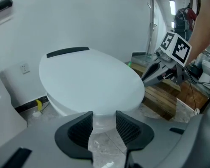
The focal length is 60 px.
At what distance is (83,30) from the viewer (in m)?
0.501

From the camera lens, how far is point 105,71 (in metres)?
0.181

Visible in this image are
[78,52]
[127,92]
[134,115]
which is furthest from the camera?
[78,52]

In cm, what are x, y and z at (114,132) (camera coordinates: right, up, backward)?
(7.2, -38.5, -44.7)

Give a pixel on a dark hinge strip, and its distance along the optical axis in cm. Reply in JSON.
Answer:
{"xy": [67, 52], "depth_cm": 33.4}

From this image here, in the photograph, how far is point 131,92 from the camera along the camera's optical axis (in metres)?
0.138

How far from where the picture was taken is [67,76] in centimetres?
14.9

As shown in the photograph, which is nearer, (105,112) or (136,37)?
(105,112)

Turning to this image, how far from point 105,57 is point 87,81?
189 millimetres

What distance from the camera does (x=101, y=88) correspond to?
14.0cm

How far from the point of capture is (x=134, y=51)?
1.234 meters

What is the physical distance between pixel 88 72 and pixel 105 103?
9.8 cm

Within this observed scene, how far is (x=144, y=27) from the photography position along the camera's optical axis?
40.94 inches

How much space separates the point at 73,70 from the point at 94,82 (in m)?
0.077

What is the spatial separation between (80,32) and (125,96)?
0.705m

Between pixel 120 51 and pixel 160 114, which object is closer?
pixel 160 114

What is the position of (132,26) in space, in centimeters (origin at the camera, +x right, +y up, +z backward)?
(49.3, 102.3, -82.9)

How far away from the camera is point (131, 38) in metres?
0.978
